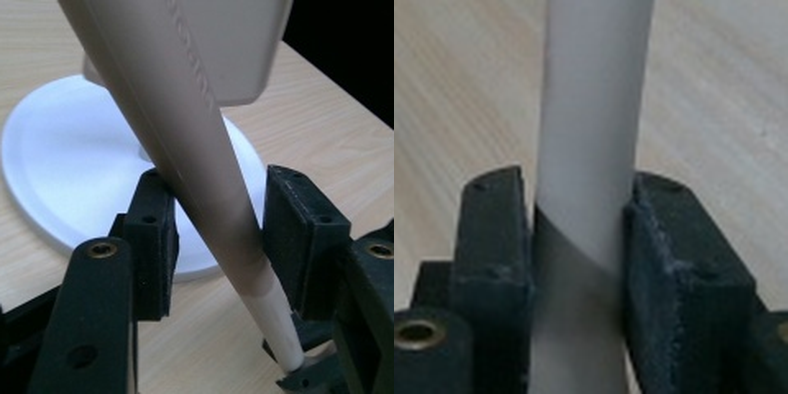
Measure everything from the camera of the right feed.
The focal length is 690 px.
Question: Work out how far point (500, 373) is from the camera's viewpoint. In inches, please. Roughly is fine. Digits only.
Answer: 3

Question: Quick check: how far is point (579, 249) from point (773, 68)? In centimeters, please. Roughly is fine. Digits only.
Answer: 10

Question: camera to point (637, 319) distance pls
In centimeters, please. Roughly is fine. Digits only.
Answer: 9

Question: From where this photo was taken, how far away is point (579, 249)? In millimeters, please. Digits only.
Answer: 96

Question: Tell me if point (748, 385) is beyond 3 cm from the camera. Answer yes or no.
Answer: Yes

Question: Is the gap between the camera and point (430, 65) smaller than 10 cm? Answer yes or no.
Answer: No

